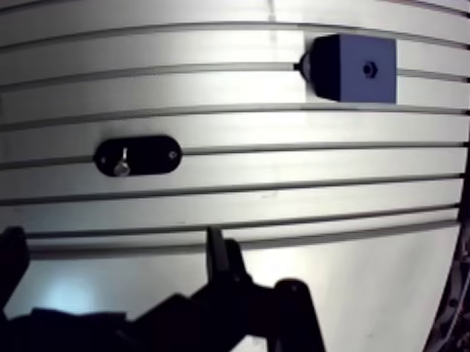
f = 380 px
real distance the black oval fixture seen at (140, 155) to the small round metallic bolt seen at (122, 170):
41 mm
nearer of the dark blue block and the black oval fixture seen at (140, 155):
The dark blue block
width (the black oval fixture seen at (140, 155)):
46 mm
